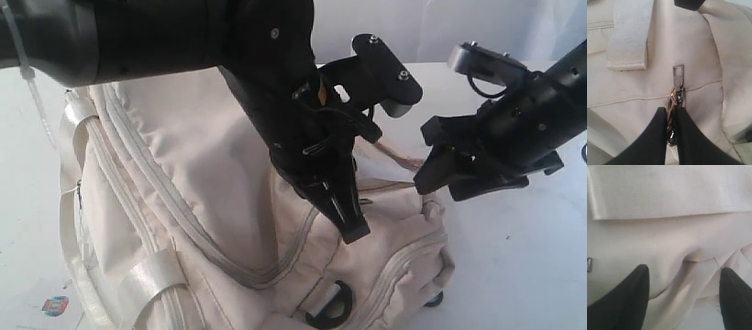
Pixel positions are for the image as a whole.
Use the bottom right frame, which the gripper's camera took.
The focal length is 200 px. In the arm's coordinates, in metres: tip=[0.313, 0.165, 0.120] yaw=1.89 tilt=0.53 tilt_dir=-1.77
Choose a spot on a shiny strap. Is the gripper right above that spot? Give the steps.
Shiny strap: at (677, 191)
Spot straight below the gripper: (702, 268)
Error right in the image ≈ -0.016 m
Error up in the image ≈ 0.055 m
Image right, in the arm's axes = (cos(yaw), sin(yaw)) = (cos(1.89), sin(1.89)) = (-0.314, 0.949)
Image up, in the arm's axes = (-sin(yaw), cos(yaw)) = (-0.949, -0.314)
Move = error right × image right + error up × image up = -0.016 × (-0.314, 0.949) + 0.055 × (-0.949, -0.314) = (-0.047, -0.032) m
New position = tip + move = (0.313, 0.165) + (-0.047, -0.032) = (0.266, 0.133) m
Length of the move = √((-0.047)² + (-0.032)²) = 0.057 m
Lined up (within 0.02 m)? 0.057 ≥ 0.02, so no
